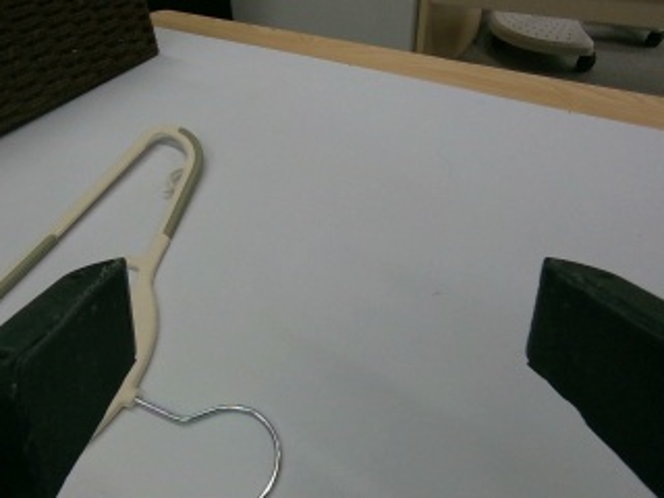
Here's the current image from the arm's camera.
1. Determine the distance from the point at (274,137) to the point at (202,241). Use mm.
approximately 122 millimetres
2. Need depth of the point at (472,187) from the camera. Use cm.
approximately 30.8 centimetres
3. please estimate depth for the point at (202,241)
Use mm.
approximately 280 millimetres
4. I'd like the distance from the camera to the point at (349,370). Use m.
approximately 0.216 metres
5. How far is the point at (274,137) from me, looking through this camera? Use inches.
approximately 14.2 inches
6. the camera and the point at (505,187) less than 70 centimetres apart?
yes
